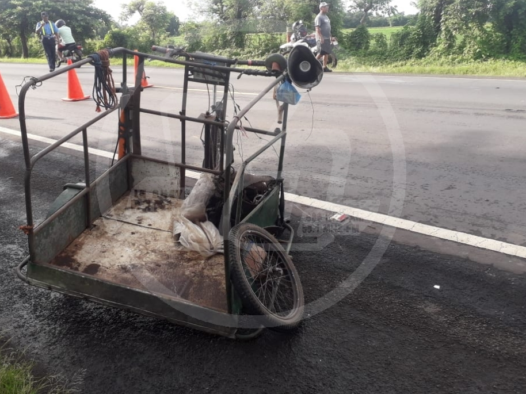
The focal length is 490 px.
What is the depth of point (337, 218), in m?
5.008
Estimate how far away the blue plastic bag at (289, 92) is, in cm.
371.7
